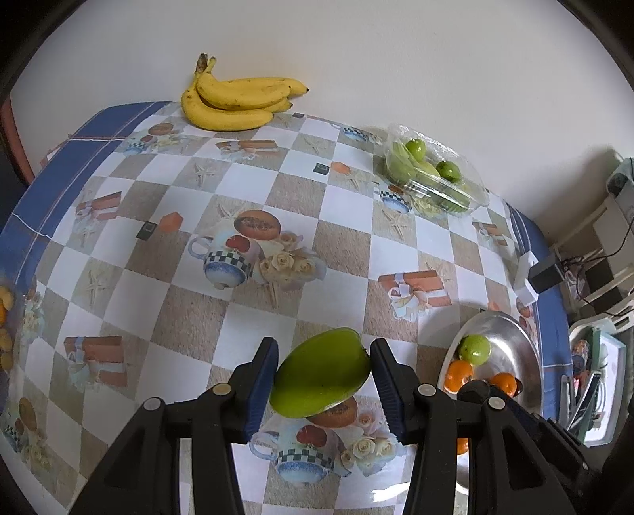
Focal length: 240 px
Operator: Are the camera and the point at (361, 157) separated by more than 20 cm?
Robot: Yep.
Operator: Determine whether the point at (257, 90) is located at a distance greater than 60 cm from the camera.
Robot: Nope.
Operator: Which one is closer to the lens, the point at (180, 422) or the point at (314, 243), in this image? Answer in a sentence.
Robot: Checking the point at (180, 422) against the point at (314, 243), the one with less depth is the point at (180, 422).
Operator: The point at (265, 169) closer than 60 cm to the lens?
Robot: Yep.
